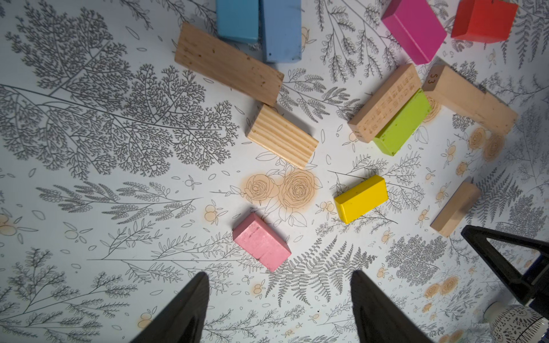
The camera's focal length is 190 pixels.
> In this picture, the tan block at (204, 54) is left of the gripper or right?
Left.
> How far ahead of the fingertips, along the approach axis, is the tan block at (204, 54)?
Roughly 8.9 cm.
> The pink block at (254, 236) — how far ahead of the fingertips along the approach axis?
Roughly 7.7 cm.
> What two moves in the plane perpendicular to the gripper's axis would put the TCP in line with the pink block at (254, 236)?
Left by 2.2 cm; down by 4.9 cm.
